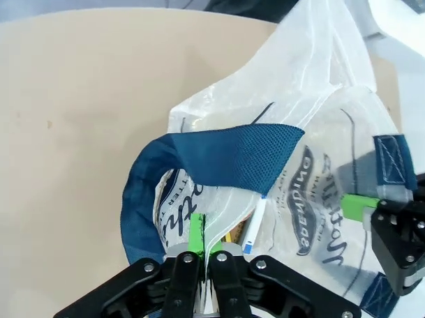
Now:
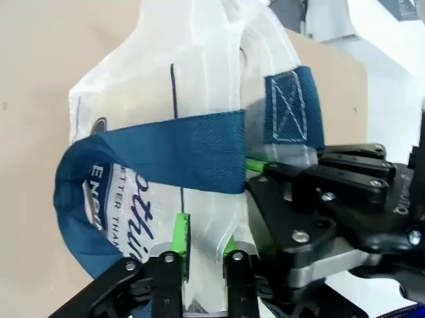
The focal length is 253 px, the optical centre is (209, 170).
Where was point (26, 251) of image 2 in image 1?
[76, 266]
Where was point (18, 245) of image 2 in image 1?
[67, 260]
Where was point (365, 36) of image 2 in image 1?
[390, 33]
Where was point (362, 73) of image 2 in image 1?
[392, 71]
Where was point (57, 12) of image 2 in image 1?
[93, 35]
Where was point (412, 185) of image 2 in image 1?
on the gripper
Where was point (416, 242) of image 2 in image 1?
out of view
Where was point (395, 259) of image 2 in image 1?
out of view
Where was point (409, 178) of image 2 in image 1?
out of view
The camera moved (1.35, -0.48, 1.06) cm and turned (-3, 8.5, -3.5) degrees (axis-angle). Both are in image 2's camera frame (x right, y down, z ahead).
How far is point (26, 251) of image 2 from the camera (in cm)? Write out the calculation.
Match in image 1: (76, 266)
Lens distortion: too large to triangulate
Estimated depth ≈ 30.5 cm
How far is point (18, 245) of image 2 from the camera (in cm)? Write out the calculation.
Match in image 1: (67, 260)
Lens distortion: too large to triangulate
Estimated depth ≈ 29.8 cm
